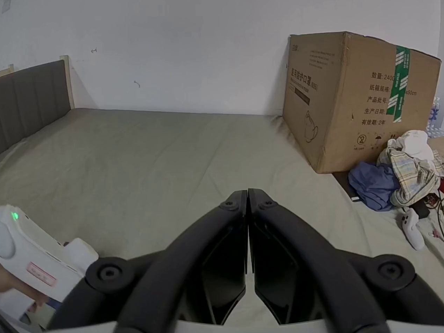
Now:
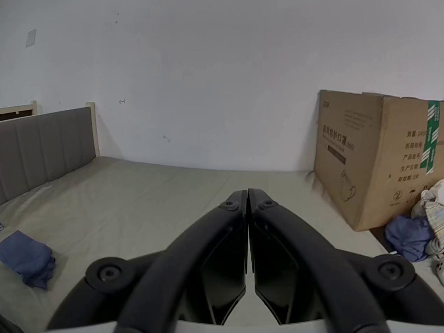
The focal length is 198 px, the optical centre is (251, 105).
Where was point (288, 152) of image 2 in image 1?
[257, 95]
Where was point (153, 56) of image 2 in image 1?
[124, 2]
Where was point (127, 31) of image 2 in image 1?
out of view
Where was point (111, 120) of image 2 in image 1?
[84, 71]
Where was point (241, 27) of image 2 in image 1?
out of view
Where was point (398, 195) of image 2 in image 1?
[362, 140]
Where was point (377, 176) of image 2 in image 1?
[339, 115]
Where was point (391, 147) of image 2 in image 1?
[353, 85]
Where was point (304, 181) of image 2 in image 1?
[271, 124]
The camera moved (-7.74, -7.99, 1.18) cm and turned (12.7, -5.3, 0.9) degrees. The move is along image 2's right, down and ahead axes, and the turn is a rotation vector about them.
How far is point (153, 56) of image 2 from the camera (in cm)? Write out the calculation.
In image 1: (124, 2)
Lens distortion: too large to triangulate
Estimated depth ≈ 111.0 cm
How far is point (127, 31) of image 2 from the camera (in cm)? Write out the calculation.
In image 1: out of view, so can't triangulate
Estimated depth ≈ 109.0 cm
